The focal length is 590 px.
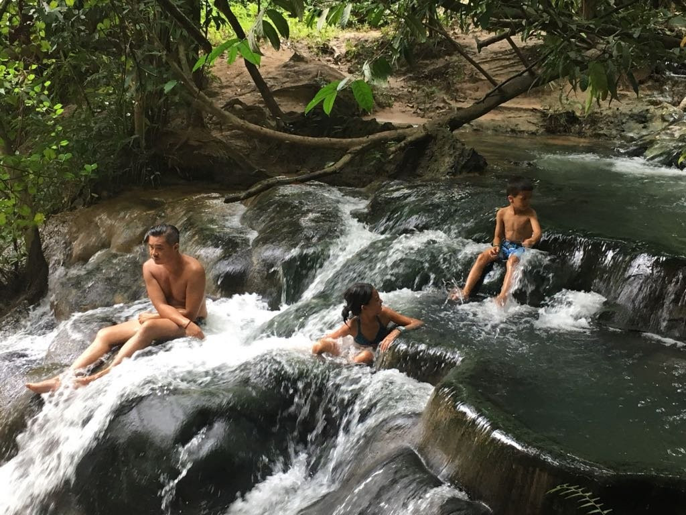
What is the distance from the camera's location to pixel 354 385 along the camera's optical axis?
12.0 ft

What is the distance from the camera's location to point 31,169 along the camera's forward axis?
5.84 meters

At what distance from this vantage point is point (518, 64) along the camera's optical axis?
12812mm

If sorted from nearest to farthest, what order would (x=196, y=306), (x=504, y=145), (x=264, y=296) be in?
(x=196, y=306) → (x=264, y=296) → (x=504, y=145)

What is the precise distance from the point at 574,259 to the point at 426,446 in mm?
2576

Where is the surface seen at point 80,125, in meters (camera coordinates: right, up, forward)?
(-3.52, 1.78, 7.92)

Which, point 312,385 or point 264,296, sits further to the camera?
point 264,296

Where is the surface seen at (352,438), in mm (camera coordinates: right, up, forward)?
(56, -1034, 3377)

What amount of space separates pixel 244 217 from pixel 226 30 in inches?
340

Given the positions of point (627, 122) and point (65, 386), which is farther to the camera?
point (627, 122)

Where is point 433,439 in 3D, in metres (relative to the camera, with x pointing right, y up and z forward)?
(0.44, -0.89, 2.89)

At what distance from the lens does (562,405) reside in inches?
118

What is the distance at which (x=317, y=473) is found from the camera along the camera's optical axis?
3449 millimetres

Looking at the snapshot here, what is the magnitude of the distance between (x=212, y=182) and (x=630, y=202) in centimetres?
544

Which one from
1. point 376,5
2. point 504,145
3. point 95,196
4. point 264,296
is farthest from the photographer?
point 504,145

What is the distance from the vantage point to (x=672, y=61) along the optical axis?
3.27m

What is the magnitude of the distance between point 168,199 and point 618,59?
20.3ft

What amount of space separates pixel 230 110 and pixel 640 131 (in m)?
6.89

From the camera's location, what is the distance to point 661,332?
411 centimetres

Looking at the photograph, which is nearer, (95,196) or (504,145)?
(95,196)

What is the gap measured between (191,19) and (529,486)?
780 centimetres

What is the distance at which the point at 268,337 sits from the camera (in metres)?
4.75

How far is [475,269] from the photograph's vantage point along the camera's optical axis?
486cm
